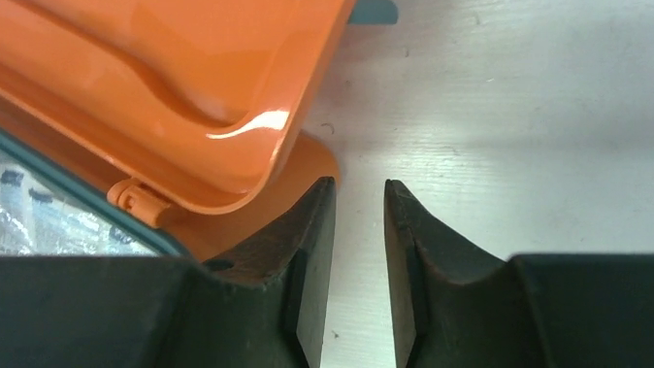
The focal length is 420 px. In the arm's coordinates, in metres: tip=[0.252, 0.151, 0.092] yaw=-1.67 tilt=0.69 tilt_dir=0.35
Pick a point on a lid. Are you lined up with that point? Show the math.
Lid: at (142, 33)
Spot straight below the gripper: (414, 128)
Offset right in the image ≈ -0.090 m
Offset up in the image ≈ 0.051 m
Image right, in the arm's axes = (cos(yaw), sin(yaw)) = (cos(-1.67), sin(-1.67)) = (-0.099, -0.995)
Image up, in the arm's axes = (-sin(yaw), cos(yaw)) = (0.995, -0.099)
Move = offset right × image right + offset up × image up = -0.090 × (-0.099, -0.995) + 0.051 × (0.995, -0.099) = (0.060, 0.085) m
Goal = tip + move = (0.252, 0.151) + (0.060, 0.085) = (0.312, 0.236) m
Length of the move = √(0.060² + 0.085²) = 0.104 m
Lined up (within 0.02 m)? 0.104 ≥ 0.02, so no
